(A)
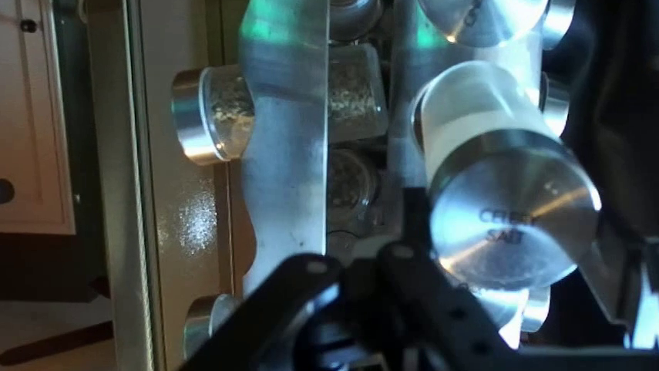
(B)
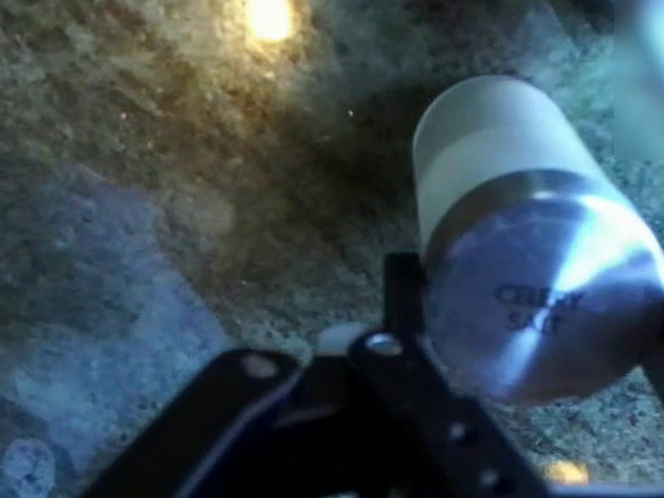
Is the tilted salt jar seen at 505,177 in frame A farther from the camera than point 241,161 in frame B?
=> No
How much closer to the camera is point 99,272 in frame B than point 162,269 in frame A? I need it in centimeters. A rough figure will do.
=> 65 cm
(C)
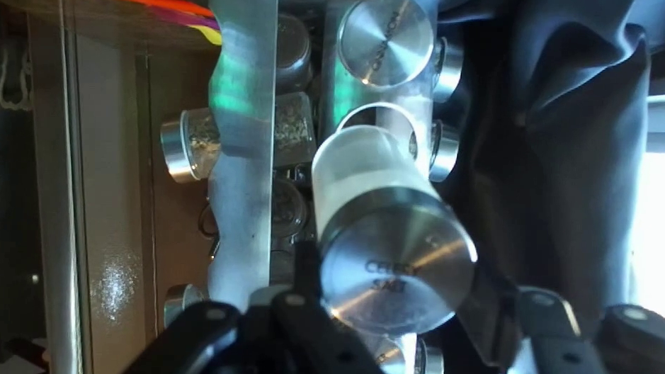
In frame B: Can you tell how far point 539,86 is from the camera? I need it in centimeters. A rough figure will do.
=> 23 cm
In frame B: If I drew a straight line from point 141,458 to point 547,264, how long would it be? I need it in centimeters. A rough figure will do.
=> 7 cm
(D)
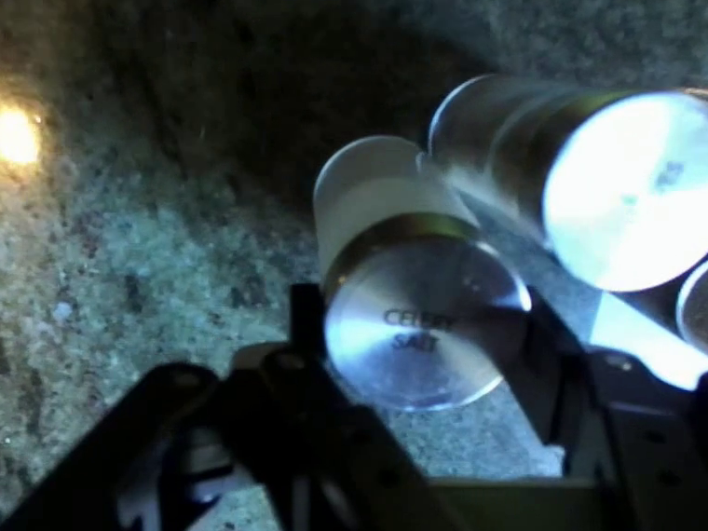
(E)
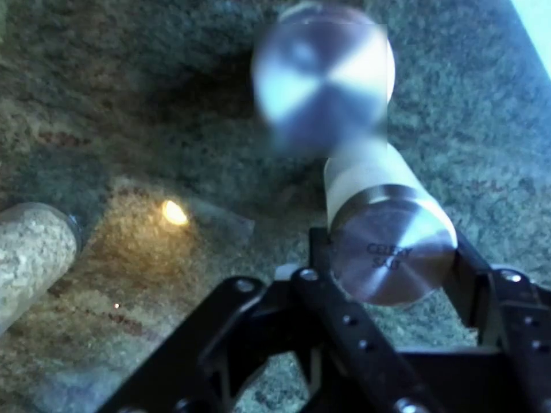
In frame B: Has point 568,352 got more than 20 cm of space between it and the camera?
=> No
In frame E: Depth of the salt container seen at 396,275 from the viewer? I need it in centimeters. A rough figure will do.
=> 15 cm
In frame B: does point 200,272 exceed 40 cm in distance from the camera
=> No
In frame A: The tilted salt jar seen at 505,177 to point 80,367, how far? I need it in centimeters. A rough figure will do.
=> 287 cm
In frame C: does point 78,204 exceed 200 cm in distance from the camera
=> No
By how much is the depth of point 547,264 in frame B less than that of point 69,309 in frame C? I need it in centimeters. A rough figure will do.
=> 75 cm
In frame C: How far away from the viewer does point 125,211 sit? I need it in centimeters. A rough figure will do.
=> 86 cm
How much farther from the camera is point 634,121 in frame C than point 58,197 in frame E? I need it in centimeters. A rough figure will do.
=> 17 cm
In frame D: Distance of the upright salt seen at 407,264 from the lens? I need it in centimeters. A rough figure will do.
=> 14 cm
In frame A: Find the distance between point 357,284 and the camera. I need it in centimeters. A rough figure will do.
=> 12 cm
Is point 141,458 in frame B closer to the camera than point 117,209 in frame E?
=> Yes
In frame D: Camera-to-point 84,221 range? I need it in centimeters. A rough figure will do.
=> 23 cm
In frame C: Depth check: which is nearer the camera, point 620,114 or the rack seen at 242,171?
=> The rack seen at 242,171
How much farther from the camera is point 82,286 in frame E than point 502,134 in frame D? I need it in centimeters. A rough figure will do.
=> 7 cm
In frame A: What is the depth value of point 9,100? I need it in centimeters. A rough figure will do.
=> 337 cm
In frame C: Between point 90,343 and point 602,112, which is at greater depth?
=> Point 90,343
